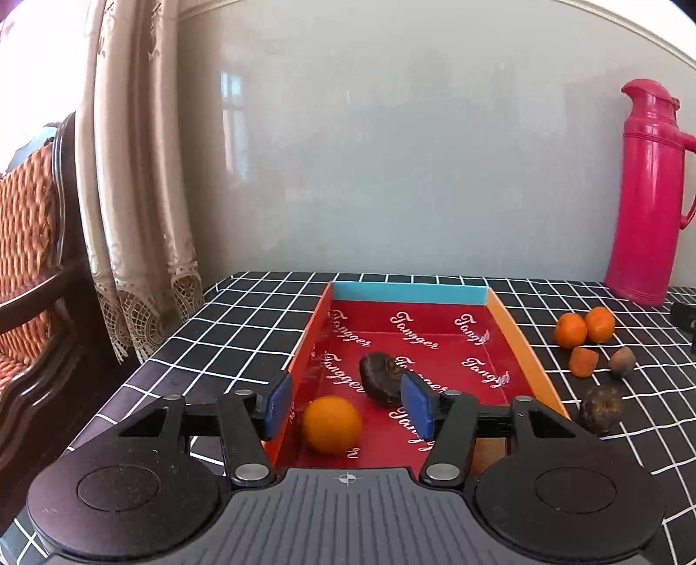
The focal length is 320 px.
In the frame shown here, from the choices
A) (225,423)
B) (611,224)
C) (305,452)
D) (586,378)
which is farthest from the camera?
(611,224)

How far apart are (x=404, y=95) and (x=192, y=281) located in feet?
1.594

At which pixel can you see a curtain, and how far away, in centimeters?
(144, 217), 47.2 centimeters

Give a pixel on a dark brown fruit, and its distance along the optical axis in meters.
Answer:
(383,383), 0.234 meters

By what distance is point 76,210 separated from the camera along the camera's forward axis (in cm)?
46.0

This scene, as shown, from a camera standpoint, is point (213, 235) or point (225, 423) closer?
point (225, 423)

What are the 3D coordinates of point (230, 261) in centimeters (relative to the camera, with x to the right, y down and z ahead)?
(-22.5, -7.3, 59.6)

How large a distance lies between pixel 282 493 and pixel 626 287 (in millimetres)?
597

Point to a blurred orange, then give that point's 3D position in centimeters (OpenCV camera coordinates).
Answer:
(332,424), at (-0.9, 7.6, 18.7)

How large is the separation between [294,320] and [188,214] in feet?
1.030

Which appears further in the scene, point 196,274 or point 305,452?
point 196,274

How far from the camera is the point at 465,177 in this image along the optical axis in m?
0.470

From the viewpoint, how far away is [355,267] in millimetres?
562

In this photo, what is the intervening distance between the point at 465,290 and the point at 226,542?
1.036ft

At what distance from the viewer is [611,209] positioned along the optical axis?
43.2 cm

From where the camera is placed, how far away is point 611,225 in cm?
44.3

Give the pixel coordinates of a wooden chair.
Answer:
(39,260)

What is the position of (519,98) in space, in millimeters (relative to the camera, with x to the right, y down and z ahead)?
(279, -327, 398)

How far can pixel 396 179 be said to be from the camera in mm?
492

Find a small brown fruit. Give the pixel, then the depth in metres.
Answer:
(622, 360), 0.234 metres

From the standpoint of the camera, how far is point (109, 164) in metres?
0.382

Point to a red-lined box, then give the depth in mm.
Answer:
[409,293], 330 mm

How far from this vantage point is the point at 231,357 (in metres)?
0.316
